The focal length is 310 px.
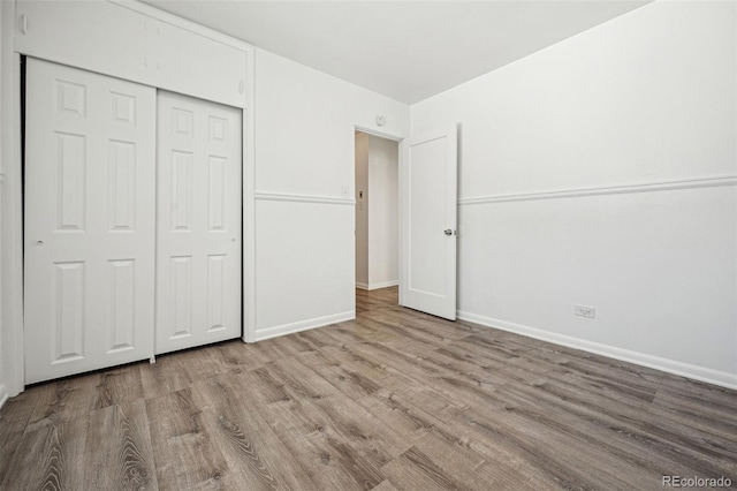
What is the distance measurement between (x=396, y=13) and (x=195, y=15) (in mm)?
1469

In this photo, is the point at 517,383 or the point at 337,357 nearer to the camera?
the point at 517,383

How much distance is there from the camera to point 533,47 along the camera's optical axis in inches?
105

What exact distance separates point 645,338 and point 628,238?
0.71m

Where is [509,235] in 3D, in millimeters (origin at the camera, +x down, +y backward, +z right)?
(-93, -2941, 1345)

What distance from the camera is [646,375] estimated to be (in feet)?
6.64

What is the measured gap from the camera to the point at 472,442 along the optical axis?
1360 millimetres

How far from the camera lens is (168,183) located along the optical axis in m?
2.28

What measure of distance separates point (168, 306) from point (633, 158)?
3566 millimetres

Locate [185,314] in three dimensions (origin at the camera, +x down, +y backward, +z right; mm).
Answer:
(528, -2377, -1406)

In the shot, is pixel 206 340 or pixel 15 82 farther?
pixel 206 340

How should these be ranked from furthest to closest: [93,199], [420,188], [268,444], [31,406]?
[420,188] → [93,199] → [31,406] → [268,444]

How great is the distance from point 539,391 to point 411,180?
8.47 ft

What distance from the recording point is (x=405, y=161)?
150 inches

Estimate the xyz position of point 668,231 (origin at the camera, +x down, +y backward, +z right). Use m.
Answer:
(-0.10, -2.08, 2.02)

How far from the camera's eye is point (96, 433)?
1.41 m

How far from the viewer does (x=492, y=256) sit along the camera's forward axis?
10.1ft

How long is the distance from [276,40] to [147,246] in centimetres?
192

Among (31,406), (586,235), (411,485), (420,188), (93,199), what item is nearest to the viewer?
(411,485)

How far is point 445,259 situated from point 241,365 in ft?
7.16

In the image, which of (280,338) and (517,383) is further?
(280,338)

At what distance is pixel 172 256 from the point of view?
90.7 inches

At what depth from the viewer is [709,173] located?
6.37 feet
